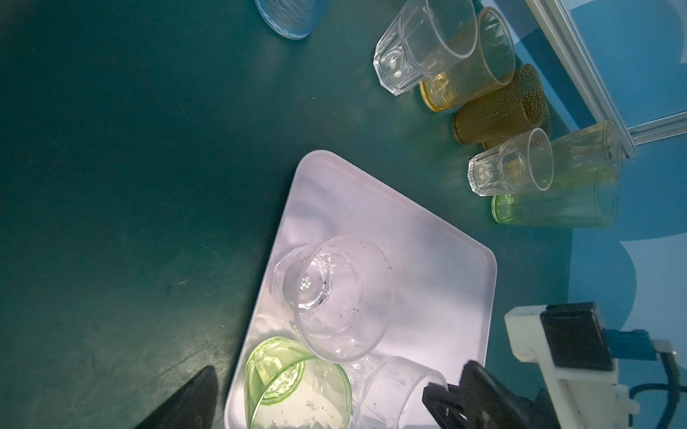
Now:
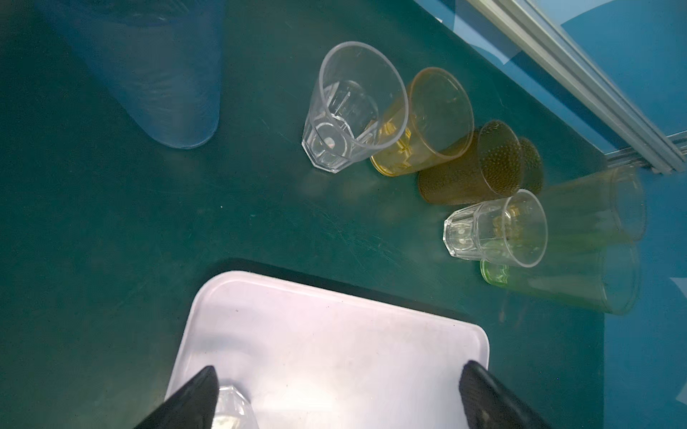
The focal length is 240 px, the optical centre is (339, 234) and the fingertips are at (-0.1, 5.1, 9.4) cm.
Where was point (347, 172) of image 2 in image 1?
[404, 97]
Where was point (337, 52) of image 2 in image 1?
out of view
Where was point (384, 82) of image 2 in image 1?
[457, 10]
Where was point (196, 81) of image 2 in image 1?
out of view
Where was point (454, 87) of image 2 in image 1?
[501, 32]
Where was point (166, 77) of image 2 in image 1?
out of view
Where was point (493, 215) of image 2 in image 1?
[519, 145]
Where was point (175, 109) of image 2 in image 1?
out of view
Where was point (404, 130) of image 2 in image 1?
[474, 47]
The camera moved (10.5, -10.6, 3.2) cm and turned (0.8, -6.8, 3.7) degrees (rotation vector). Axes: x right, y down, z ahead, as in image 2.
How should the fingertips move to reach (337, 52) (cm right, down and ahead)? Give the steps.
In image 1: out of view, so can't triangulate
Depth ≈ 18.9 cm
Right of the camera ≈ -0.1 cm
Down from the camera ≈ -13.4 cm
From the fingertips = (right, down, depth) − fingertips = (-0.1, -13.4, 18.9) − (-0.1, 5.1, 9.4) = (0.0, -18.5, 9.5) cm
If I closed now, would that point be between the fingertips? no
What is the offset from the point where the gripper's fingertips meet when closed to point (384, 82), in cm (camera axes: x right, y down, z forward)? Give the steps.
In image 1: (457, 10)
Lens distortion: small
Corrected for the turn = (457, 10) rotated by (-0.8, 6.8, -3.7) degrees = (477, -6)
Parallax in x = 477 − 384 = 93 px
Pixels from centre = 477 − 339 = 138 px
Depth = (focal length × move right − pixels from centre × move ahead) / parallax = (240 × 10.5 − 138 × 3.2) / 93 = (2520 − 441.6) / 93 = 2078.4 / 93 = 22.3 cm
Right of the camera ≈ 4.2 cm
Down from the camera ≈ -13.2 cm
From the fingertips = (right, down, depth) − fingertips = (4.2, -13.2, 22.3) − (-0.1, 5.1, 9.4) = (4.3, -18.3, 12.9) cm
If I closed now, would that point be between the fingertips? no
